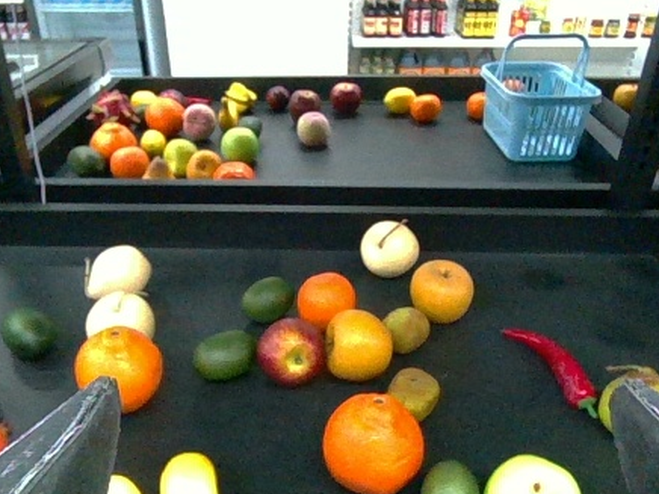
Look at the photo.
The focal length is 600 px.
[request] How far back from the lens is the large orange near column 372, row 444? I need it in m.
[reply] 0.561 m
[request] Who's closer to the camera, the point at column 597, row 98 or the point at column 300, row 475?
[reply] The point at column 300, row 475
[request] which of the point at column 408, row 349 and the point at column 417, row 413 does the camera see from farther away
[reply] The point at column 408, row 349
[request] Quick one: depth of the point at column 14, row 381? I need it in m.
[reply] 0.719 m
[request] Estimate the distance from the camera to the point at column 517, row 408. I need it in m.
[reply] 0.692 m
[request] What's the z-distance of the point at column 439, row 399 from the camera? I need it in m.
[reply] 0.707 m
